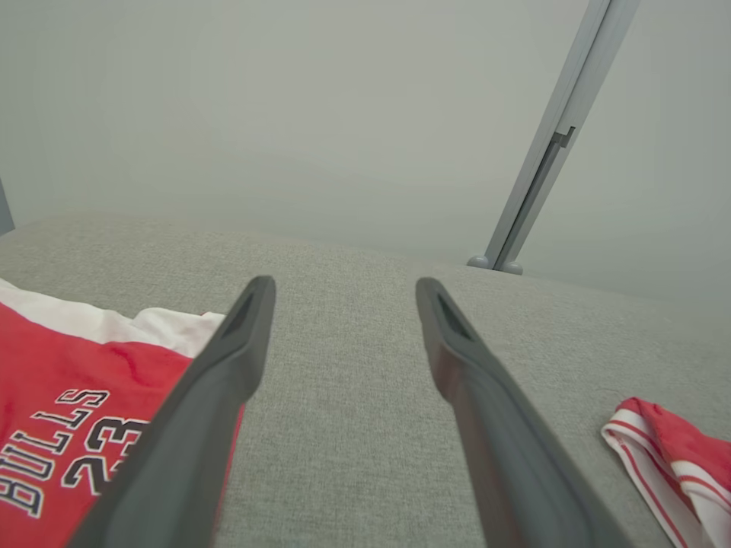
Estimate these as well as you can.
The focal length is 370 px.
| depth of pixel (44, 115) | 59.9 centimetres |
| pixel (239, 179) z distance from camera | 65.5 centimetres |
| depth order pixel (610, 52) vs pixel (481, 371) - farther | Pixel (610, 52) |
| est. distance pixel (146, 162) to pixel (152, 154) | 2.1 centimetres |
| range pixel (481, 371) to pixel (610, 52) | 67.7 centimetres |
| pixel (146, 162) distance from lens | 64.1 centimetres |
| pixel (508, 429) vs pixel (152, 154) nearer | Pixel (508, 429) |
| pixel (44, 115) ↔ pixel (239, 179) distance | 34.7 centimetres |
